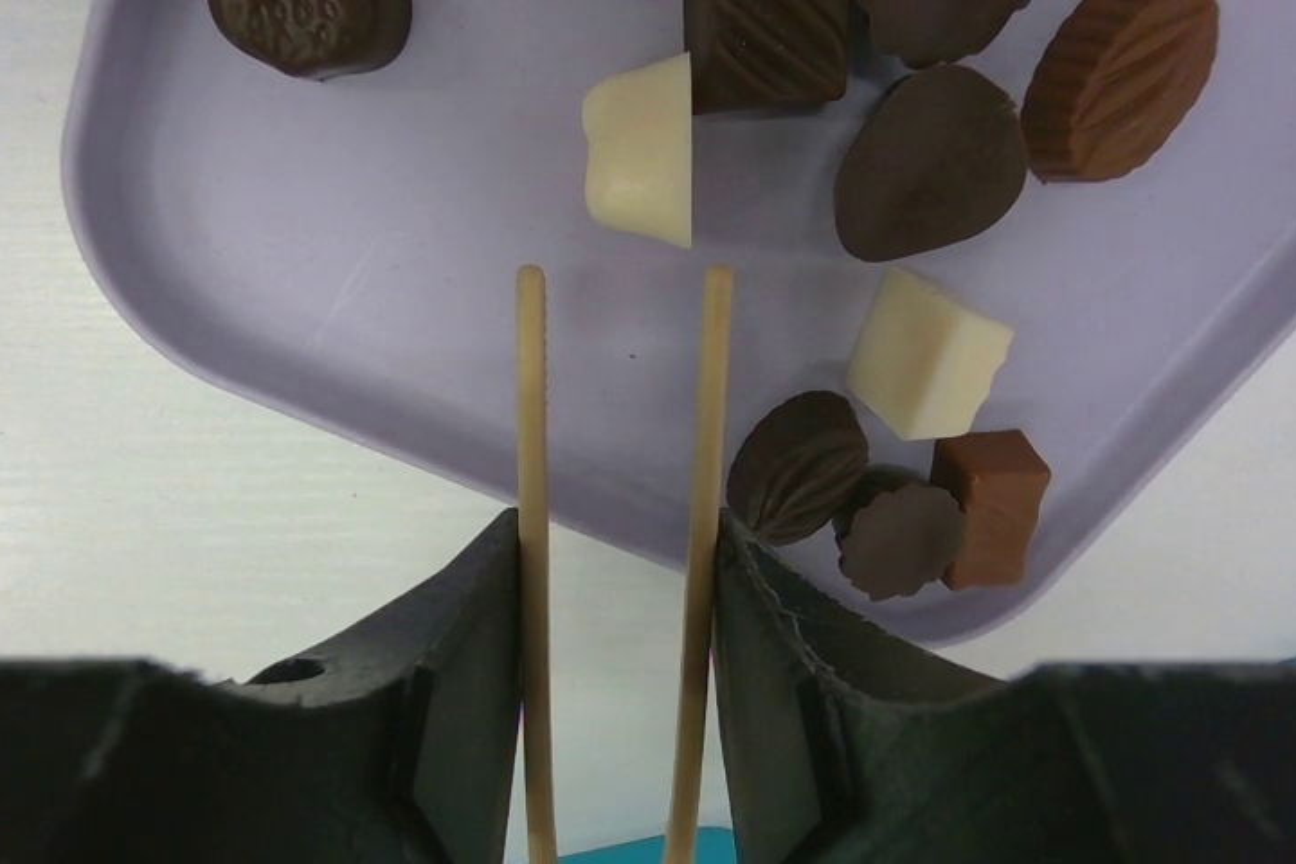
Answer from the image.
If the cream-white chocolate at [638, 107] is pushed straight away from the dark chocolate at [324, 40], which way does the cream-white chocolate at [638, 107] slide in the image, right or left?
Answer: right
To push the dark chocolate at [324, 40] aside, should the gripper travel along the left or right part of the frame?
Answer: left
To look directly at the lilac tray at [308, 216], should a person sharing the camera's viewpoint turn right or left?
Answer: left
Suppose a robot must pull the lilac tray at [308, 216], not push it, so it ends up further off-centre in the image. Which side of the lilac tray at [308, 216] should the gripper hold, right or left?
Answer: left
